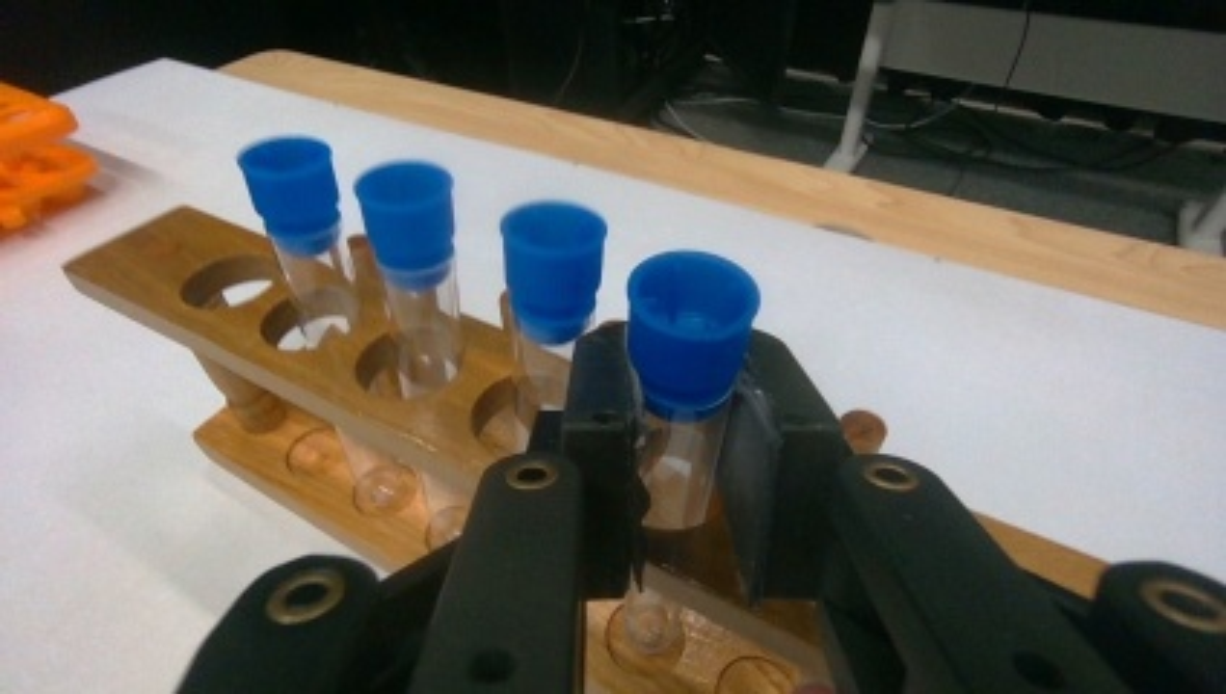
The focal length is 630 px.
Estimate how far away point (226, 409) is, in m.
0.216
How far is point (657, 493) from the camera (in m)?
0.082
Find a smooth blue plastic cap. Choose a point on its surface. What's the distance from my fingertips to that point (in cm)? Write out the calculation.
Where the fingertips would meet: at (661, 382), depth ≈ 11.2 cm
Smooth blue plastic cap: at (281, 163), depth ≈ 11.9 cm
Ahead = object depth - fingertip depth = 11.9 - 11.2 = 0.7 cm
Right of the fingertips ≈ -7.1 cm
Down from the fingertips ≈ -4.1 cm
Distance = √(ahead² + right² + down²) = √(0.7² + (-7.1)² + (-4.1)²) = 8.2 cm
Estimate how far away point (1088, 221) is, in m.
1.438
